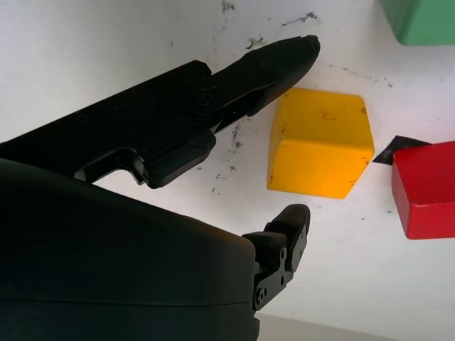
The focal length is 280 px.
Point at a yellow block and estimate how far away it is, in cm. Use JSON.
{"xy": [320, 142], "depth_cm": 14.2}
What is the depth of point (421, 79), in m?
0.157
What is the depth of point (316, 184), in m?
0.164
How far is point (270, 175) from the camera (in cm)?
16.7
